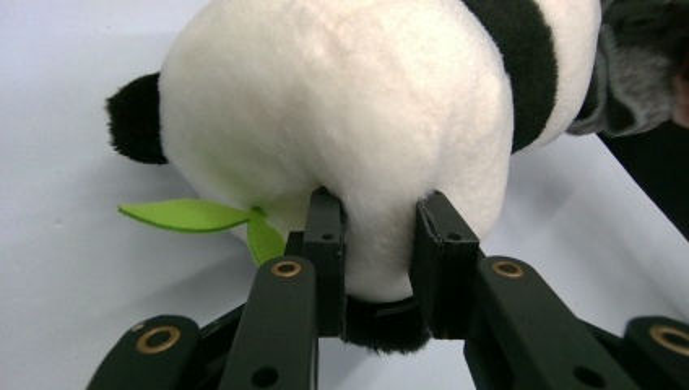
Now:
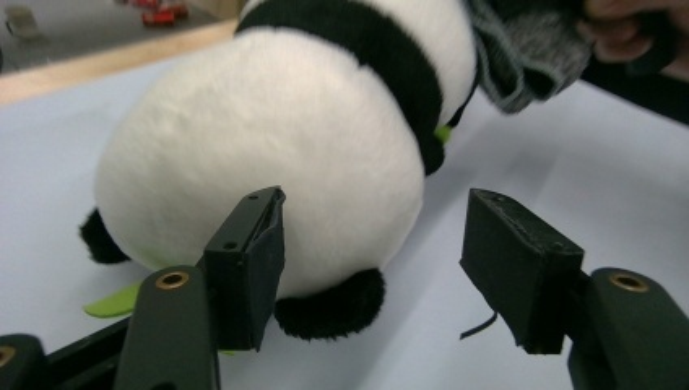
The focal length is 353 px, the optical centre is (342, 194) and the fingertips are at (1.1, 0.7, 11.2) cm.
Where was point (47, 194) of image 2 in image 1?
[67, 38]
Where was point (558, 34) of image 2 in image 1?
[658, 80]
